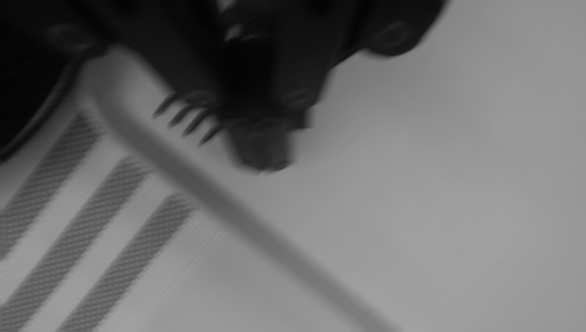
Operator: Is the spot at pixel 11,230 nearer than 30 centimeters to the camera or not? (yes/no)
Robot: Yes
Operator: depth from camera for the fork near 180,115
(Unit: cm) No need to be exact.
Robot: About 11 centimeters
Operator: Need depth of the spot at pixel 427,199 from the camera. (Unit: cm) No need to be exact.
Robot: About 12 centimeters
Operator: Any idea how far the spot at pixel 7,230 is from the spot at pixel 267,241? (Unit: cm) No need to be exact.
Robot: About 11 centimeters
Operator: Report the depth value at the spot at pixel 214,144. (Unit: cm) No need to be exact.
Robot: About 12 centimeters
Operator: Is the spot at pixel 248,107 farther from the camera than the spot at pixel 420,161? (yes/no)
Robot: No
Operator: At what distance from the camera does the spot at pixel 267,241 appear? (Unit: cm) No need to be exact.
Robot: About 12 centimeters
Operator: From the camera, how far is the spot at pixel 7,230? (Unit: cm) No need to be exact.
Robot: About 12 centimeters
